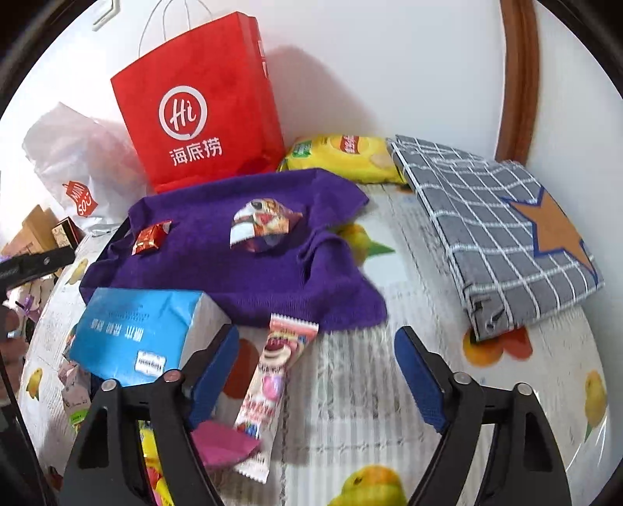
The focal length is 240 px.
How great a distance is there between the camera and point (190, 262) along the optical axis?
0.26 m

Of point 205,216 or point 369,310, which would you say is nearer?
point 369,310

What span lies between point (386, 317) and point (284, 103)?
1.233ft

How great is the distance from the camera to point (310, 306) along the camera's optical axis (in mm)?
175

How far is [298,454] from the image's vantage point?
0.412ft

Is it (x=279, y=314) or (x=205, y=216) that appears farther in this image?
(x=205, y=216)

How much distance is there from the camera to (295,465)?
0.12 m

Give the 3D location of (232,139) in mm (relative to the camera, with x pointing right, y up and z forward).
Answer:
(-112, 168, 276)

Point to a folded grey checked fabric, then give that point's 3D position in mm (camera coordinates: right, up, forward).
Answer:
[502, 230], at (219, 41, 217)

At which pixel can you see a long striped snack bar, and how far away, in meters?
(269, 393), 0.134 meters

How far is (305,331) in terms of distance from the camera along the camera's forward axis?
178mm

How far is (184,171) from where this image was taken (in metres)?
0.31

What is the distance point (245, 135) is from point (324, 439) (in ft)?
1.10

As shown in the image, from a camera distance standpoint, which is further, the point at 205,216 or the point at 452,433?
the point at 205,216

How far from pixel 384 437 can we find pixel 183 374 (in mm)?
135

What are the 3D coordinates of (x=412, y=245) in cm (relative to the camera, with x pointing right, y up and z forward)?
(10.2, 2.1, 24.1)

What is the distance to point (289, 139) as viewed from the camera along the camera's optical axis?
1.287 ft

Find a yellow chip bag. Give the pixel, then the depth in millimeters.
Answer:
(347, 160), 317 millimeters

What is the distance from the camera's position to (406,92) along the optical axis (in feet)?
1.04

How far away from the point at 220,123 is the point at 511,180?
0.45 metres
